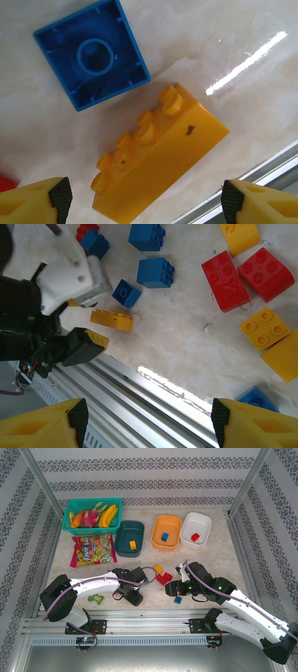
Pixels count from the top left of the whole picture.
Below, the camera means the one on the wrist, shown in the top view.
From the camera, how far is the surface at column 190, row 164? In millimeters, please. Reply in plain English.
Along the camera's viewing axis, the surface at column 190, row 164 is 83 mm out.
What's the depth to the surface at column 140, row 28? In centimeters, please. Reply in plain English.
The camera is separated from the surface at column 140, row 28 by 9.3 cm.
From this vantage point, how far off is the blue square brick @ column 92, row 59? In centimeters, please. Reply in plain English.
Measured from the camera, the blue square brick @ column 92, row 59 is 8.6 cm away.
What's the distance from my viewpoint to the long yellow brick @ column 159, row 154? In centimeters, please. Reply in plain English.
The long yellow brick @ column 159, row 154 appears at a camera distance of 8.0 cm.
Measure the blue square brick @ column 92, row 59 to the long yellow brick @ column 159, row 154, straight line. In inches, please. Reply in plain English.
The segment joining the blue square brick @ column 92, row 59 and the long yellow brick @ column 159, row 154 has a length of 1.9 in.
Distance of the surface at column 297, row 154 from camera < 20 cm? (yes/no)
yes
